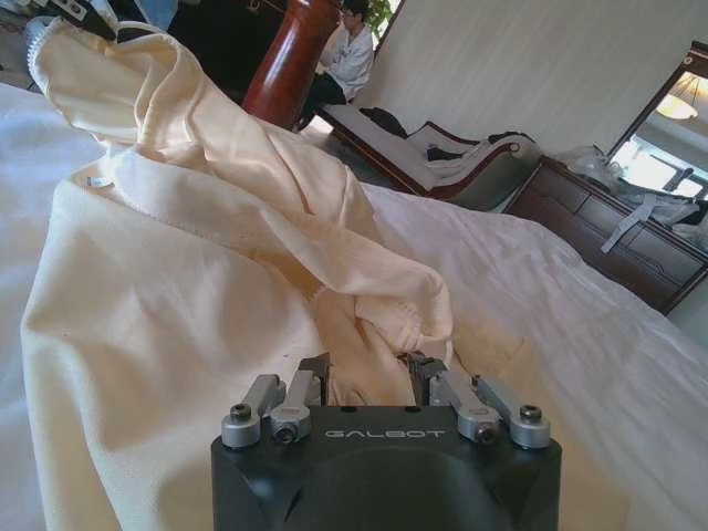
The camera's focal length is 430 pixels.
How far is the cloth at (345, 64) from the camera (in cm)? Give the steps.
Physical size ~ 40.9 cm
Opposite edges: (330, 75), (373, 47)
Apparent size = sqrt((373 - 330)**2 + (75 - 47)**2) = 51 px
Distance from the camera = focal length * physical size / apparent size = 430 * 40.9 / 51 = 344.8 cm
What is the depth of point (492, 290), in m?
0.60
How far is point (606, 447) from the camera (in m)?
0.43
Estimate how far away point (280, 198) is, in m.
0.35
